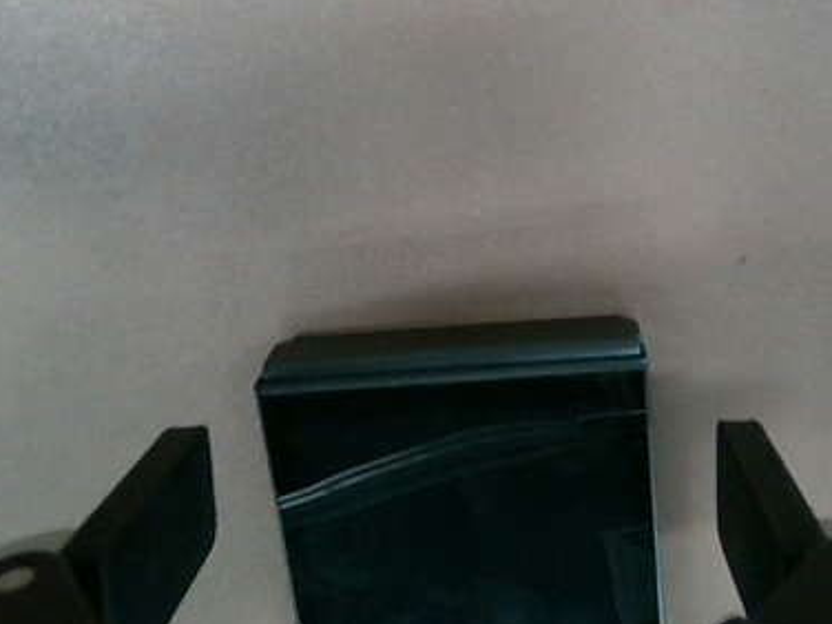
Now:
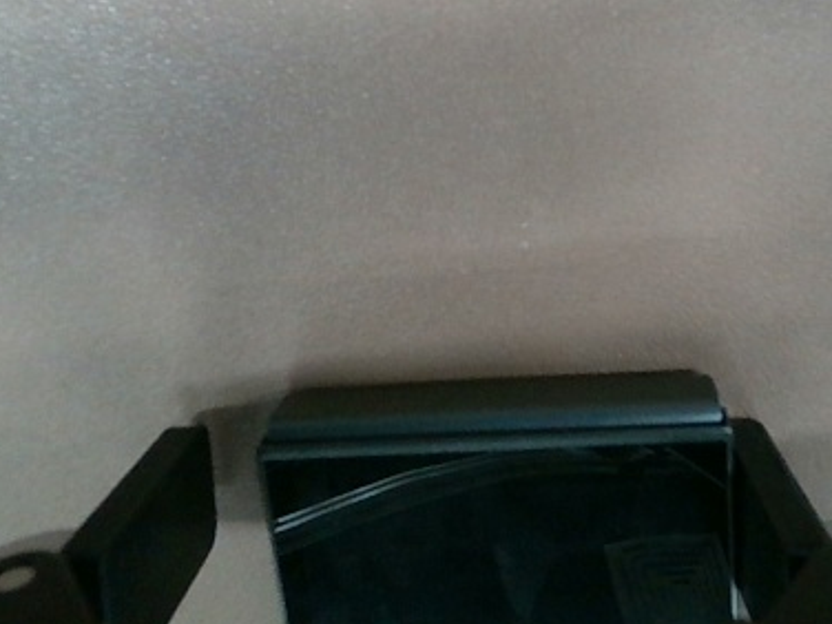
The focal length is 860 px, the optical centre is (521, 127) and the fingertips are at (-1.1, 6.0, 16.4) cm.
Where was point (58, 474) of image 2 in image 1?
[83, 418]
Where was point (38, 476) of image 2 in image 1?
[65, 420]
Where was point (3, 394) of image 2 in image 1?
[34, 350]
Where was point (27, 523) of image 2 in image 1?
[55, 464]
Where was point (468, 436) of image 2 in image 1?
[431, 372]
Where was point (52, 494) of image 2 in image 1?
[78, 435]
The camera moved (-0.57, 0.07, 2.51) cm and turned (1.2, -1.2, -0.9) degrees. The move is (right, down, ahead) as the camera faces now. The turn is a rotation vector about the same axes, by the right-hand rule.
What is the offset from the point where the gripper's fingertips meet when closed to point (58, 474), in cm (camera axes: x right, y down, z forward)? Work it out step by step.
Match in image 1: (83, 418)
Lens distortion: small
With the camera's turn undone = (83, 418) rotated by (-1.2, 1.2, 0.9) degrees = (98, 428)
Disparity in y = 428 - 474 = -46 px
Pixels from centre = 428 - 127 = 301 px
Depth = (focal length × move down - pixels from centre × move ahead) / disparity = (860 × 0.07 - 301 × 2.51) / (-46) = (60.2 - 755.51) / (-46) = -695.31 / (-46) = 15.1 cm
Right of the camera = (x - centre x) × depth / focal length = (58 - 521) × 15.1 / 860 = -8.1 cm
Down from the camera = (y - centre y) × depth / focal length = (474 - 127) × 15.1 / 860 = 6.1 cm
Offset = (right, down, depth) - fingertips = (-8.1, 6.1, 15.1) - (-1.1, 6.0, 16.4) = (-7.0, 0.1, -1.3) cm
Is that point where the fingertips would close? no
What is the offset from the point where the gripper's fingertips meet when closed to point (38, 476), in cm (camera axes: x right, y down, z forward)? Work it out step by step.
Match in image 1: (65, 420)
Lens distortion: small
With the camera's turn undone = (65, 420) rotated by (-1.2, 1.2, 0.9) degrees = (80, 430)
Disparity in y = 430 - 476 = -46 px
Pixels from centre = 430 - 127 = 303 px
Depth = (focal length × move down - pixels from centre × move ahead) / disparity = (860 × 0.07 - 303 × 2.51) / (-46) = (60.2 - 760.53) / (-46) = -700.33 / (-46) = 15.2 cm
Right of the camera = (x - centre x) × depth / focal length = (38 - 521) × 15.2 / 860 = -8.5 cm
Down from the camera = (y - centre y) × depth / focal length = (476 - 127) × 15.2 / 860 = 6.2 cm
Offset = (right, down, depth) - fingertips = (-8.5, 6.2, 15.2) - (-1.1, 6.0, 16.4) = (-7.4, 0.2, -1.2) cm
Is that point where the fingertips would close? no
